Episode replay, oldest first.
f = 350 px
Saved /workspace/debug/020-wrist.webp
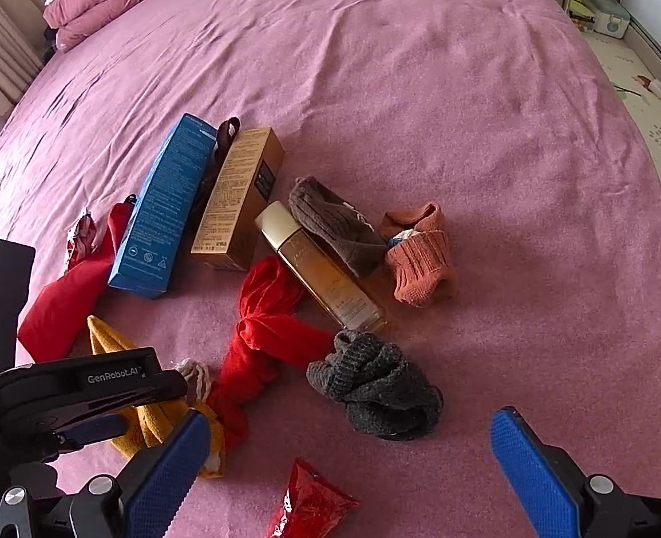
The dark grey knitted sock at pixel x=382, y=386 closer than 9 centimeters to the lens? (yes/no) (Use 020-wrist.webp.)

no

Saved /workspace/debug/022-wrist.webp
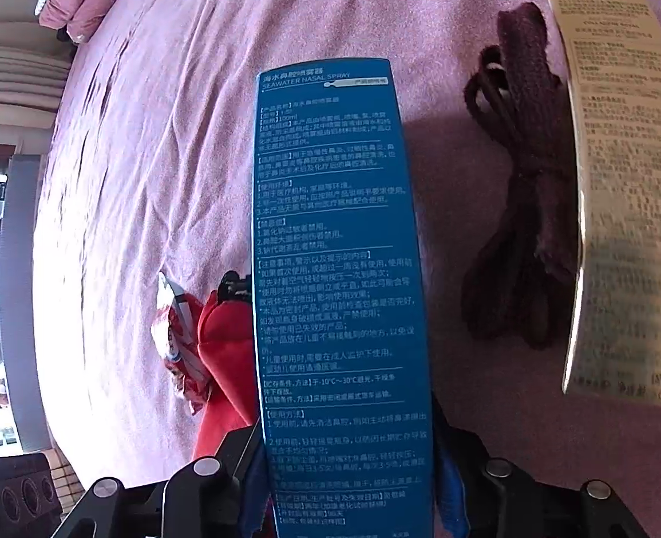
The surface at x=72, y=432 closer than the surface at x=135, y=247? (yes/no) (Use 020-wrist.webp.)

yes

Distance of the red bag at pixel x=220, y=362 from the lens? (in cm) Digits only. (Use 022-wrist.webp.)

13.4

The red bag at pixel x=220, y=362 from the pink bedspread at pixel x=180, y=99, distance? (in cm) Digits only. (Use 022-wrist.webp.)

25.4

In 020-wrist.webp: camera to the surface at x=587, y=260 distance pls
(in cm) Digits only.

21.9

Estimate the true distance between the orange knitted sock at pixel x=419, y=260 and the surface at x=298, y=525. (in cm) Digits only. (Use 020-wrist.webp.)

17.7

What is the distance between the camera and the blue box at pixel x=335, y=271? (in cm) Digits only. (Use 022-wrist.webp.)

9.2

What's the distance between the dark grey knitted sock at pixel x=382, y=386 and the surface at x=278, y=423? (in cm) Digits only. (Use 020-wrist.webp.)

9.3

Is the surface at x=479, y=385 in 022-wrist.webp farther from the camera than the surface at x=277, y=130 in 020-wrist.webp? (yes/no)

no

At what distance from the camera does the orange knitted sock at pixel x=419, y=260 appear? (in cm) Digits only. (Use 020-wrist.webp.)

20.0

